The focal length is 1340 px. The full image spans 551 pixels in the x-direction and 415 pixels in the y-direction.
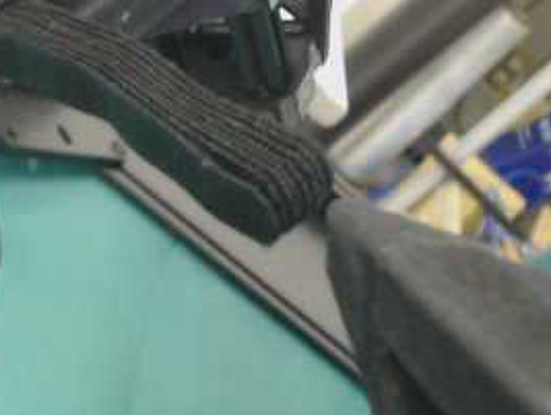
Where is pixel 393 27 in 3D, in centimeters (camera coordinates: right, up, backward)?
(19.4, 29.7, -222.8)

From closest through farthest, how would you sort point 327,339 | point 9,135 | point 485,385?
point 485,385, point 9,135, point 327,339

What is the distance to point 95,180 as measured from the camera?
27.57 inches

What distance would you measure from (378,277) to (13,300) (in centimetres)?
47.2

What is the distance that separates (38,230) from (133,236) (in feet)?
0.224

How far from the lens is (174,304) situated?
67.6cm

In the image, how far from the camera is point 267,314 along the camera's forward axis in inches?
28.91

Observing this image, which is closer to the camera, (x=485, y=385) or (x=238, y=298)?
(x=485, y=385)

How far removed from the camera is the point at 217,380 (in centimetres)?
65.8

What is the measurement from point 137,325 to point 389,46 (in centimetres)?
165.7

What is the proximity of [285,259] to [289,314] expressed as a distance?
0.051 meters

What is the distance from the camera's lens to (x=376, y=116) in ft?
7.830

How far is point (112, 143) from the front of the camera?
0.705 m

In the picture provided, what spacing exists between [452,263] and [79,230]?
0.546m

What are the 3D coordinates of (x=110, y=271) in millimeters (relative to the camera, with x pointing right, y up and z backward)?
(-81, -31, -656)

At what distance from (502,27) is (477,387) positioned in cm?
222.3

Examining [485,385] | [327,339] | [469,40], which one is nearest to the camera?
[485,385]

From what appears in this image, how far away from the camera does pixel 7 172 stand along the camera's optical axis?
2.124 ft

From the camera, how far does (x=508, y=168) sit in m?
2.409

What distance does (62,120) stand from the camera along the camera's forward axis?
68.2 cm

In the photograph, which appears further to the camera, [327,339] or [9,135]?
[327,339]

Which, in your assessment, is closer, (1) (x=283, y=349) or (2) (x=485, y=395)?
(2) (x=485, y=395)

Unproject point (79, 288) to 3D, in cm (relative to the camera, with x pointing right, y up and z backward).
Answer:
(-9.2, -3.8, -62.9)
